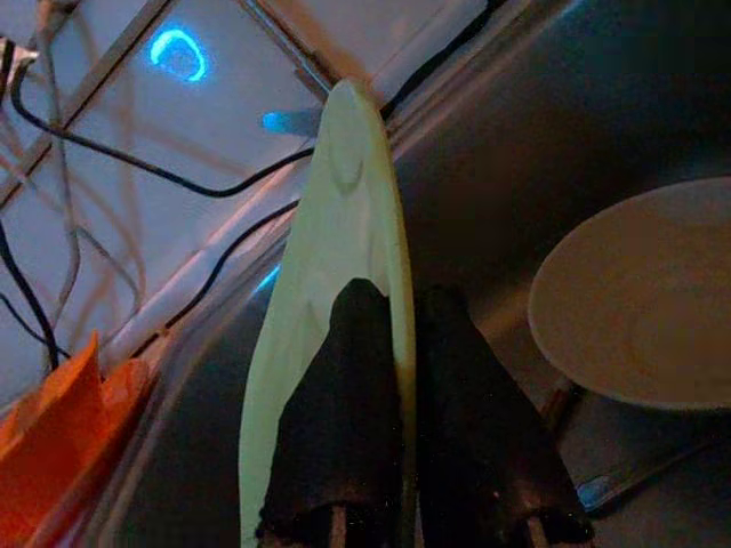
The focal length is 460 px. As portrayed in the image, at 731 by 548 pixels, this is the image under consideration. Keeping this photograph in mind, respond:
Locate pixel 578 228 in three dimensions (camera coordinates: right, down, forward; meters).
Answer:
(0.155, -0.026, 0.329)

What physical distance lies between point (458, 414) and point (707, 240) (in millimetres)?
325

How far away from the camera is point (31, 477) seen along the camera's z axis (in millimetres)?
293

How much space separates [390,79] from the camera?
400 mm

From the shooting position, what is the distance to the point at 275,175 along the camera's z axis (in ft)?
1.360

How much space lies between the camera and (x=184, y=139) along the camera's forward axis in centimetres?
41.5

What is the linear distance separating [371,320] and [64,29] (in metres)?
0.410

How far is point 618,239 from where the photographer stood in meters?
0.327

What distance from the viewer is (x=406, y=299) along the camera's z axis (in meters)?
0.076

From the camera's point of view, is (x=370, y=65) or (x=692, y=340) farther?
(x=370, y=65)

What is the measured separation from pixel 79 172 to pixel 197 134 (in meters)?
0.119

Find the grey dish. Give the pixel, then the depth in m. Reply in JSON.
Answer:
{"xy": [640, 297], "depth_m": 0.315}

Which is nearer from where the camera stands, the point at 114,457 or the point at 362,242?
the point at 362,242

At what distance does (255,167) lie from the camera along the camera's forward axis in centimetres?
42.9

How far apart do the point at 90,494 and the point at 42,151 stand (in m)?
0.291

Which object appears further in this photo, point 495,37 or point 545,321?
point 495,37

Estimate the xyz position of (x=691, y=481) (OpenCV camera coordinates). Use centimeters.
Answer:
(17.8, 11.8, 24.6)

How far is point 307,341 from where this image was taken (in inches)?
7.06
